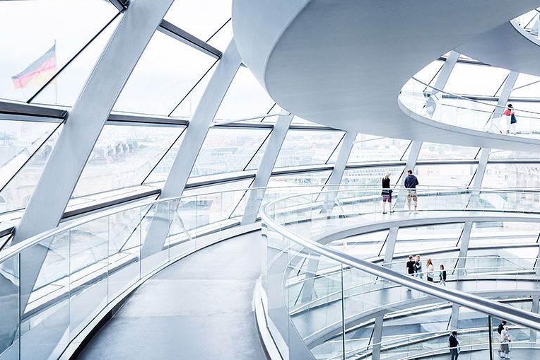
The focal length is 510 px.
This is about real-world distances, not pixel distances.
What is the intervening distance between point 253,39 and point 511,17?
3141mm

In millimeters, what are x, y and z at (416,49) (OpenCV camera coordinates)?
(1707, -1514, 5707)

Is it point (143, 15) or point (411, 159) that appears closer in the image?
point (143, 15)

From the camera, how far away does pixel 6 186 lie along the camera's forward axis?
973 centimetres

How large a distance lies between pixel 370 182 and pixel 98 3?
53.2ft

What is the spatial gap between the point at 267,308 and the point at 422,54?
3.43m

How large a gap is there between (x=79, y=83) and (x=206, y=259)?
3.90 m

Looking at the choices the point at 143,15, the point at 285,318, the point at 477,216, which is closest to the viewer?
the point at 285,318

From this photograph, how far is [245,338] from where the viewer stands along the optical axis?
17.9ft

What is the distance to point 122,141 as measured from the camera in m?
12.5

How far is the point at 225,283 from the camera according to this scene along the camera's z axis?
8010 mm

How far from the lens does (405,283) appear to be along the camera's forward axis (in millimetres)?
2887

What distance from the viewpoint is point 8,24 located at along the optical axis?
7.50 metres

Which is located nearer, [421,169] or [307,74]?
[307,74]

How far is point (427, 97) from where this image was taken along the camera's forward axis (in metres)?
14.0

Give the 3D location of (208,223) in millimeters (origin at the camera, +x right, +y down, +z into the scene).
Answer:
(-1383, 993, 12472)

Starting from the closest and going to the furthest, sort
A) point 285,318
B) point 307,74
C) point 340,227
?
point 285,318 → point 307,74 → point 340,227

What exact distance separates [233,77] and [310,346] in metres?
10.3

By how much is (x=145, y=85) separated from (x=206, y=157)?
4675 millimetres

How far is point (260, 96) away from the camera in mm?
17568

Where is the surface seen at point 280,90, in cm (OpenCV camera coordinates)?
(21, -150, 854)

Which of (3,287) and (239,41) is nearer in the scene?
(3,287)

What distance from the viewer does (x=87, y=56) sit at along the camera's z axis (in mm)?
9274
